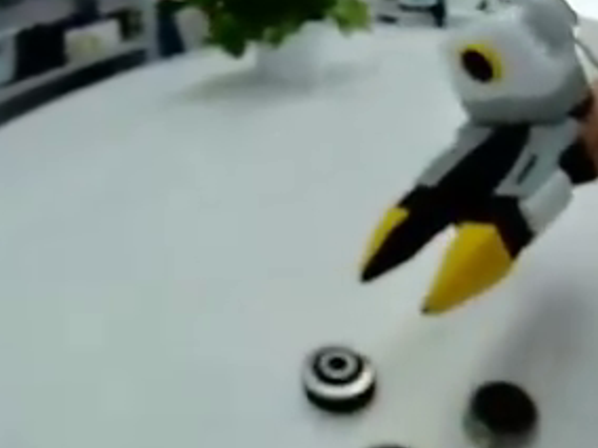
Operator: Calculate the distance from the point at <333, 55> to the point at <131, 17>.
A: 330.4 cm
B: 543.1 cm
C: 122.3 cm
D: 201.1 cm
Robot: D
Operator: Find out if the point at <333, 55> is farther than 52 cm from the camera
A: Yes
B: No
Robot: A
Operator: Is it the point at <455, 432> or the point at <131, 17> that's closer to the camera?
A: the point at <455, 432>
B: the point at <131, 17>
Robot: A
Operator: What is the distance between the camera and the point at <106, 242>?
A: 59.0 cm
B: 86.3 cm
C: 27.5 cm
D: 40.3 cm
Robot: D
